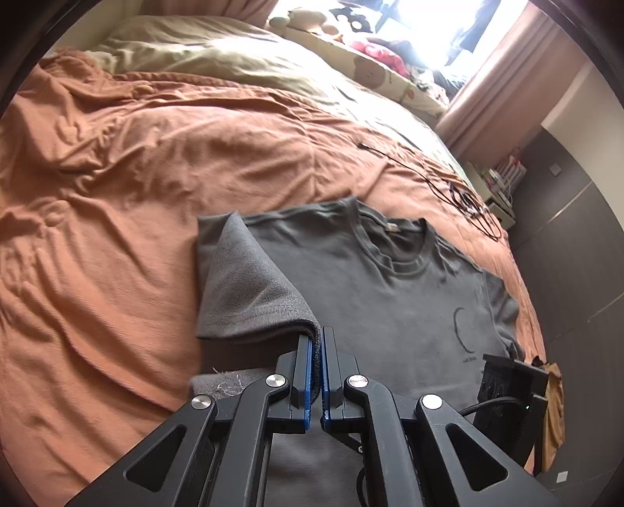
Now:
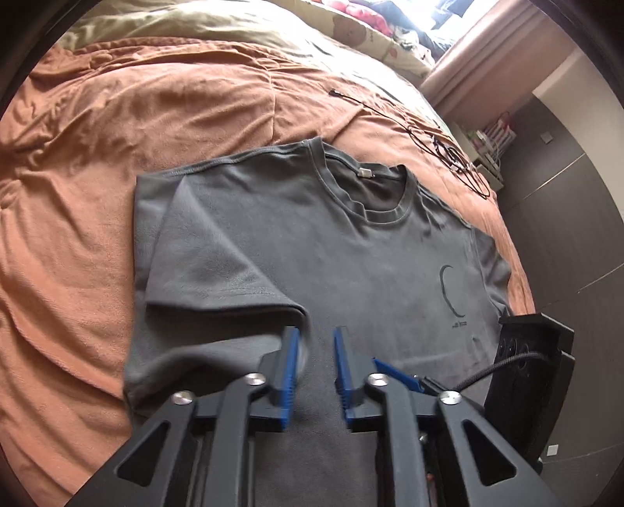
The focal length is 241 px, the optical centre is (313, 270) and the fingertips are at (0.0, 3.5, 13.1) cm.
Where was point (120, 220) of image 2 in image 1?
[183, 262]
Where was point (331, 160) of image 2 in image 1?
[364, 218]
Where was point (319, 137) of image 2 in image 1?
[354, 196]
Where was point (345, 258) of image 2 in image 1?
[375, 306]
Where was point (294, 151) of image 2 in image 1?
[334, 209]
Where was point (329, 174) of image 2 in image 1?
[363, 231]
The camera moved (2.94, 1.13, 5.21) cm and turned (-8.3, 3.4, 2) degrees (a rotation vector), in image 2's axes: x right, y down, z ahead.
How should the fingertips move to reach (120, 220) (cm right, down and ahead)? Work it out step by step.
In image 1: (183, 262)
Lens distortion: too large to triangulate
Depth by eye ~ 17.6 cm
Right of the camera ~ -19.0 cm
Down from the camera ~ -4.8 cm
From the fingertips = (right, down, depth) - fingertips = (-19.0, -4.8, 17.6) - (0.0, 3.5, 13.1) = (-19.0, -8.3, 4.5) cm
Between the fingers? no
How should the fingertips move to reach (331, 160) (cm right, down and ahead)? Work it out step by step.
In image 1: (364, 218)
Lens distortion: too large to triangulate
Depth by eye ~ 29.4 cm
Right of the camera ~ 2.4 cm
Down from the camera ~ -14.4 cm
From the fingertips = (right, down, depth) - fingertips = (2.4, -14.4, 29.4) - (0.0, 3.5, 13.1) = (2.4, -17.9, 16.3) cm
Between the fingers? no
